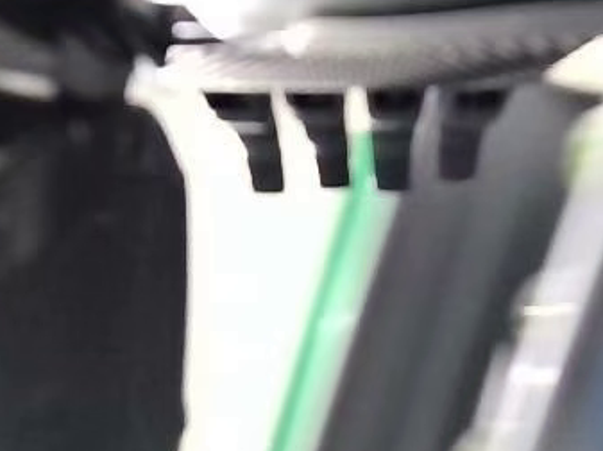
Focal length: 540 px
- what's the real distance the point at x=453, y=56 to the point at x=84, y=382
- 61 mm
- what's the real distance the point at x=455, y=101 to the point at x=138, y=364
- 67 mm
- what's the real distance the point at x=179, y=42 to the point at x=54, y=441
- 51 mm
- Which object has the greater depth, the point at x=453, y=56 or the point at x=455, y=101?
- The point at x=455, y=101
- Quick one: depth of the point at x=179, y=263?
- 77 mm
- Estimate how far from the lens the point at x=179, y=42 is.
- 70 mm
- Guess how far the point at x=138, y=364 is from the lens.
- 76 mm
